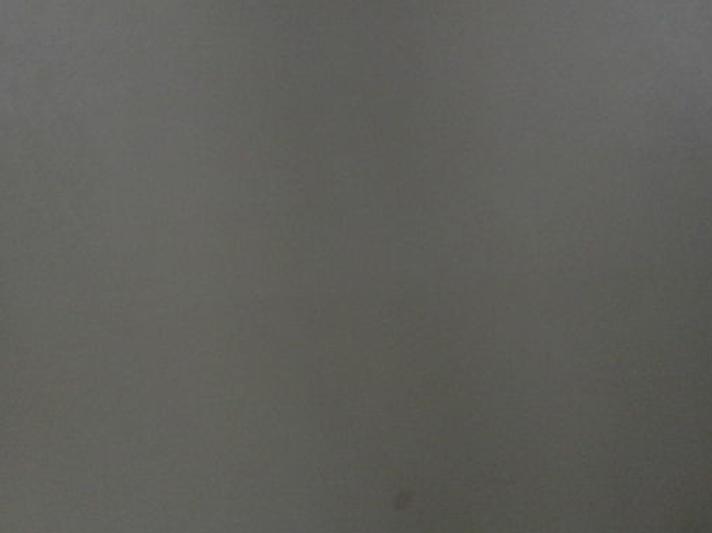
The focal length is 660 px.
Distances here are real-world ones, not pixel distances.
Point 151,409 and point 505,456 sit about 23.1 centimetres from each other.
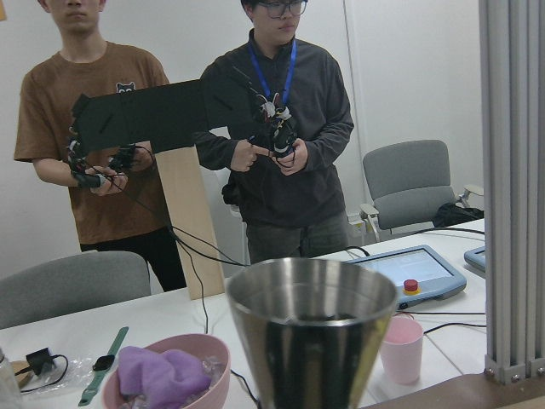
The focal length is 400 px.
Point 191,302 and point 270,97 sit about 69.0 centimetres from each other.
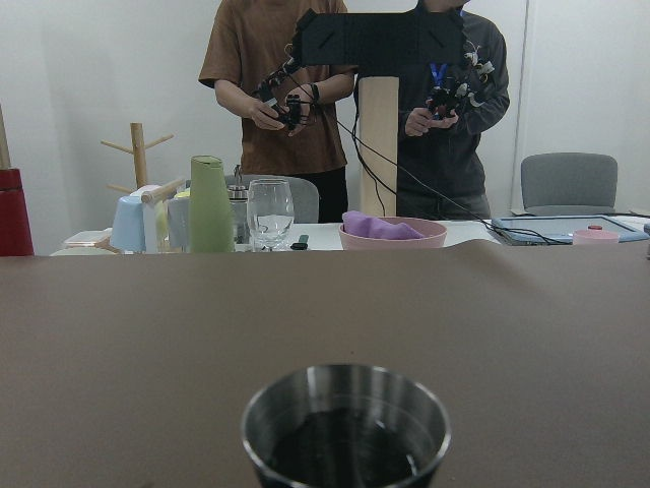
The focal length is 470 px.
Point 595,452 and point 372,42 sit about 111.2 centimetres from each other.
